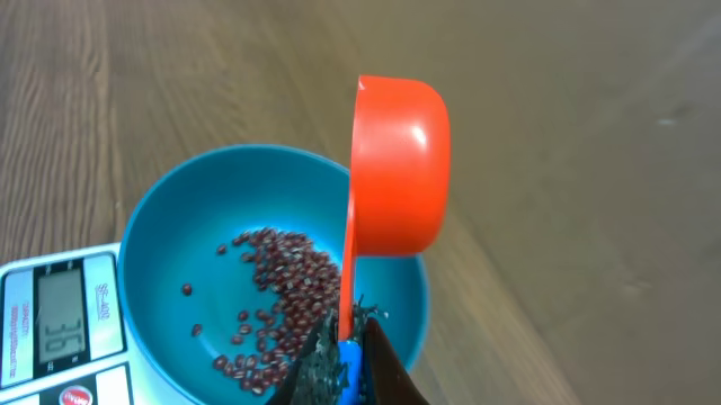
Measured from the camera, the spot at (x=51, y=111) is 31 cm away.
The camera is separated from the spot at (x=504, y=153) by 42 cm.
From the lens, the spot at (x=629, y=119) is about 32 cm away.
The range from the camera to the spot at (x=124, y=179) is 30 cm.
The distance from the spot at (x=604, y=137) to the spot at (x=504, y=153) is 10 cm.
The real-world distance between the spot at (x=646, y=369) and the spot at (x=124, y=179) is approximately 47 cm.
